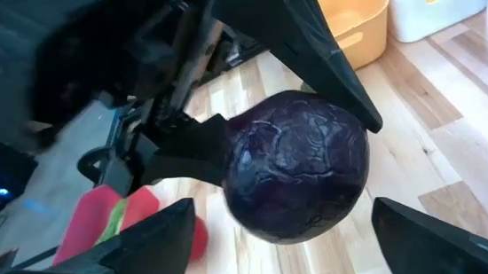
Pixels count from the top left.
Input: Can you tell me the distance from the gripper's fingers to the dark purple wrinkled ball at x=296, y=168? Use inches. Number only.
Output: 0.9
